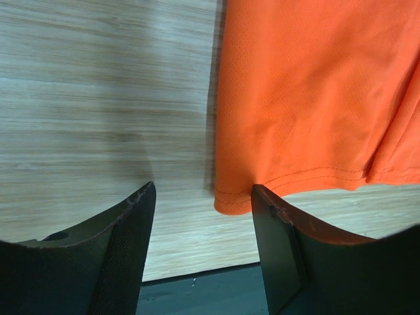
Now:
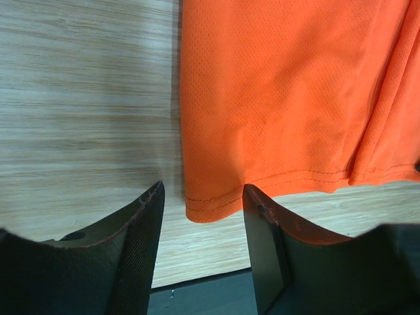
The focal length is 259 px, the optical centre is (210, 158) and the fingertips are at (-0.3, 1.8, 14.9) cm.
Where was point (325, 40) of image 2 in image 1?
[359, 41]
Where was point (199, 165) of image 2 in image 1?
[231, 160]
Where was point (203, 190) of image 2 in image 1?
[233, 184]
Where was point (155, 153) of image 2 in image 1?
[189, 147]
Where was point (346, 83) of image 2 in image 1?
[376, 83]
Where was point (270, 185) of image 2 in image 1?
[294, 181]
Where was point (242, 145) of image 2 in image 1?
[271, 141]
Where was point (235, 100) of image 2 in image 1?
[268, 98]
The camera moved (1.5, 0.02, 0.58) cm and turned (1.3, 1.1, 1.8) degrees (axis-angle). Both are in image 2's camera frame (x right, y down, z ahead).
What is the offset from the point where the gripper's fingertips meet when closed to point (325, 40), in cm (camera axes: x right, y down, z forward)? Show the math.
In image 1: (359, 41)
Lens distortion: small
Without the rotation = (359, 41) rotated by (-1.3, -1.1, -1.8) degrees = (347, 45)
Shift in x = 347 - 325 = 22 px
Pixels from centre = 347 - 210 = 137 px
Depth = (focal length * move right - pixels from centre * move ahead) / shift = (259 * 1.5 - 137 * 0.58) / 22 = (388.5 - 79.46) / 22 = 309.04 / 22 = 14.0 cm
Right of the camera = (x - centre x) * depth / focal length = (325 - 210) * 14.0 / 259 = 6.2 cm
Down from the camera = (y - centre y) * depth / focal length = (40 - 158) * 14.0 / 259 = -6.4 cm
Offset = (right, down, depth) - fingertips = (6.2, -6.4, 14.0) - (-0.3, 1.8, 14.9) = (6.5, -8.2, -0.9) cm
Between the fingers? no
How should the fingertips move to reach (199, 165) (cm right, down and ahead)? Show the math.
In image 1: (231, 160)
Lens distortion: small
Without the rotation = (231, 160) rotated by (-1.3, -1.1, -1.8) degrees = (226, 165)
Shift in x = 226 - 199 = 27 px
Pixels from centre = 226 - 210 = 16 px
Depth = (focal length * move right - pixels from centre * move ahead) / shift = (259 * 1.5 - 16 * 0.58) / 27 = (388.5 - 9.28) / 27 = 379.22 / 27 = 14.0 cm
Right of the camera = (x - centre x) * depth / focal length = (199 - 210) * 14.0 / 259 = -0.6 cm
Down from the camera = (y - centre y) * depth / focal length = (165 - 158) * 14.0 / 259 = 0.4 cm
Offset = (right, down, depth) - fingertips = (-0.6, 0.4, 14.0) - (-0.3, 1.8, 14.9) = (-0.3, -1.4, -0.9) cm
Between the fingers? maybe
